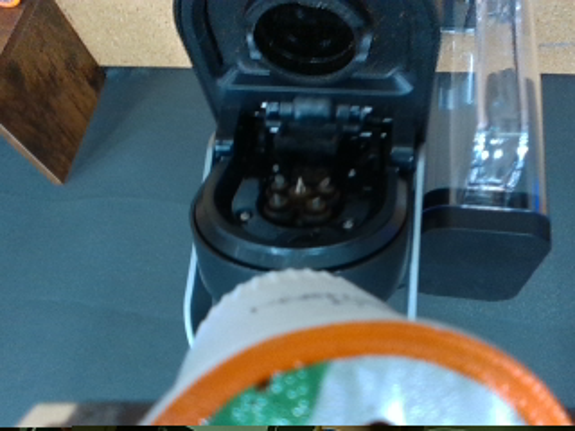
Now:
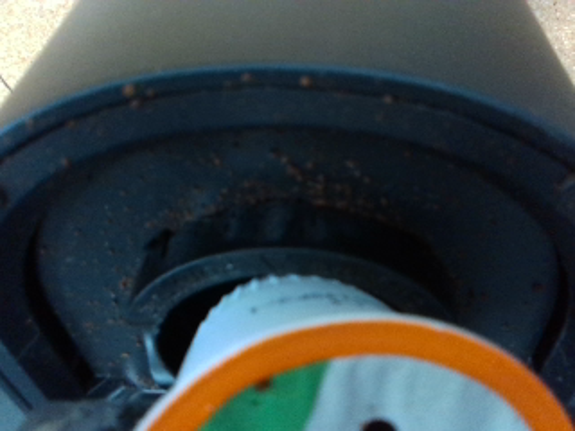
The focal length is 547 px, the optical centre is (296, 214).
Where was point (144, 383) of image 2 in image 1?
[245, 67]
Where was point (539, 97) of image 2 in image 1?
out of view
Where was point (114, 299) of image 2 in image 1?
[235, 18]
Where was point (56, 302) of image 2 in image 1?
[212, 20]
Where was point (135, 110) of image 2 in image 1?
out of view
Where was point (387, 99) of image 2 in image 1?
out of view
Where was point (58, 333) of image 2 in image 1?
[211, 35]
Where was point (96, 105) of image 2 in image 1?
out of view
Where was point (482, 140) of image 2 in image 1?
out of view
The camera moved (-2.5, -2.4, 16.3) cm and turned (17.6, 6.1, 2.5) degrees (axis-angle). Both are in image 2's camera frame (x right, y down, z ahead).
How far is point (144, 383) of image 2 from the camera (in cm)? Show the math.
In image 1: (245, 67)
Lens distortion: small
With the camera's turn undone = (245, 67) rotated by (-17.6, -6.1, -2.5) degrees = (185, 241)
Disparity in y = 241 - 383 = -142 px
Pixels from centre = 241 - 214 = 27 px
Depth = (focal length × move down - pixels from centre × move ahead) / disparity = (547 × (-2.4) - 27 × 16.3) / (-142) = (-1312.8 - 440.1) / (-142) = -1752.9 / (-142) = 12.3 cm
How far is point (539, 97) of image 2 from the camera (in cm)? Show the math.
In image 1: out of view, so can't triangulate
Depth ≈ 6.6 cm
